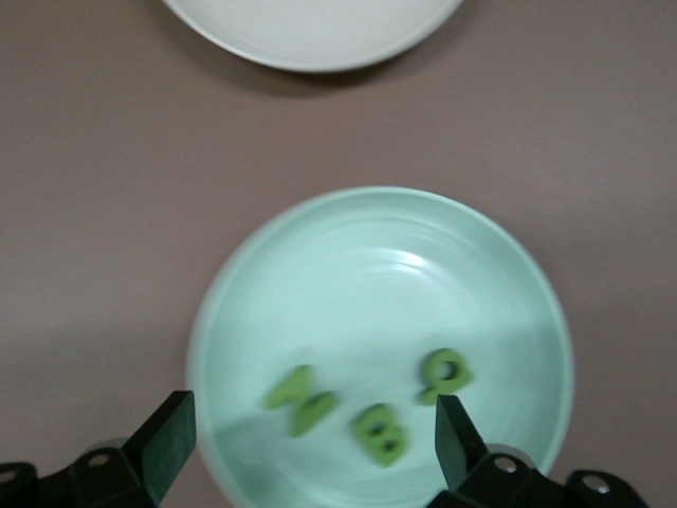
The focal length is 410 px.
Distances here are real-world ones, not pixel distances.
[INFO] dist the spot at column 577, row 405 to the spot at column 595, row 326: 48 mm.
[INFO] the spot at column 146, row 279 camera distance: 228 mm.
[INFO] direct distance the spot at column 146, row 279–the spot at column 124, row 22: 148 mm.
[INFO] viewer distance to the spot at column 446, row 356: 226 mm.
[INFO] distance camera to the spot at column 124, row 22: 233 mm.
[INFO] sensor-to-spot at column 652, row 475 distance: 238 mm.
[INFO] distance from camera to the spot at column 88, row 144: 229 mm.
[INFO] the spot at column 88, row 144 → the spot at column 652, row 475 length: 377 mm.
